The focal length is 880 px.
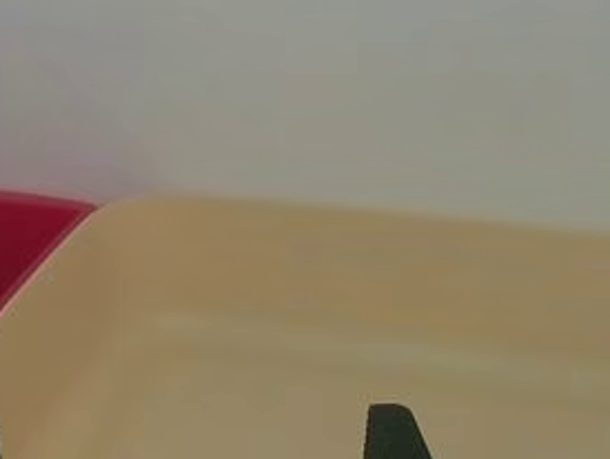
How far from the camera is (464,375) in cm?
45.6

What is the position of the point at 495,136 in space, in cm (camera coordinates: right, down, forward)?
(8.9, -4.4, 44.0)

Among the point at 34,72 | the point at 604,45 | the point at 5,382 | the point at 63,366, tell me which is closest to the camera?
the point at 5,382

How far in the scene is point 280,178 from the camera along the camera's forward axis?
0.46 meters

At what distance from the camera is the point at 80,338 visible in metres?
0.40

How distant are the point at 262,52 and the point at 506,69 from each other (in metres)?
0.11

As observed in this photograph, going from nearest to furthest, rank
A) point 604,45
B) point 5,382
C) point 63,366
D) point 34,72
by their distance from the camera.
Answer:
point 5,382 < point 63,366 < point 604,45 < point 34,72

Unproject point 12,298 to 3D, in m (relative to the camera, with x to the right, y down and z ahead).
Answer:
(-0.118, 0.028, 0.339)

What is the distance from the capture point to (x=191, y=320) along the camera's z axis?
0.47m

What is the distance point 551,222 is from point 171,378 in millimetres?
202

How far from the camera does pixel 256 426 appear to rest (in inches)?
15.95

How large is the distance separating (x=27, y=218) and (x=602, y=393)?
30.2 cm

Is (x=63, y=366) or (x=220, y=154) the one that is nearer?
(x=63, y=366)

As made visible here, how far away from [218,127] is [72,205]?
0.288 feet

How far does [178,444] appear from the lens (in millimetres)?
388

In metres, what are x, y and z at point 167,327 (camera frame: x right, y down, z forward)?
(-0.074, 0.052, 0.462)

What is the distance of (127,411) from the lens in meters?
0.40

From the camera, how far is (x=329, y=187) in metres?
0.46

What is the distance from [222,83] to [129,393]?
162 mm

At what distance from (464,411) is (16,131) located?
0.27m

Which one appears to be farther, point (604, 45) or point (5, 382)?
point (604, 45)

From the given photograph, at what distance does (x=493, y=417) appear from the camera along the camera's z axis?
428 millimetres
